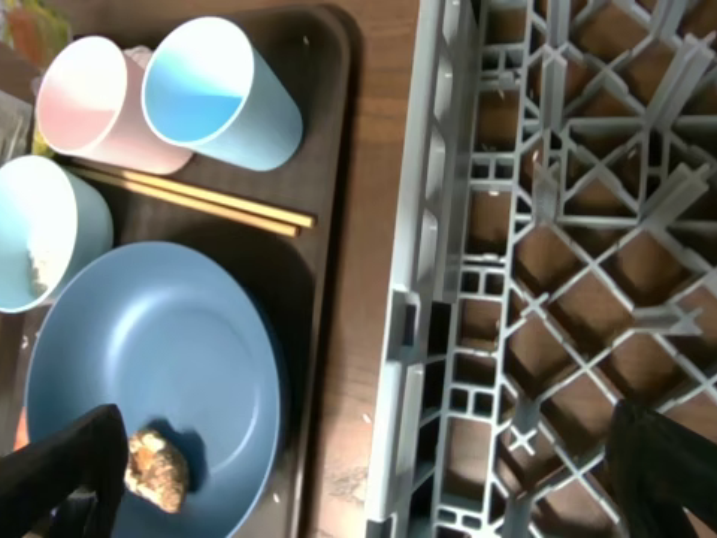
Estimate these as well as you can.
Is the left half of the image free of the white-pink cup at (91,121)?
no

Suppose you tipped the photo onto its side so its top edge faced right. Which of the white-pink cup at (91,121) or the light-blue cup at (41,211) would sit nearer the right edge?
the white-pink cup

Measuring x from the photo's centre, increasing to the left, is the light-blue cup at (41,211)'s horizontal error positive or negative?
positive

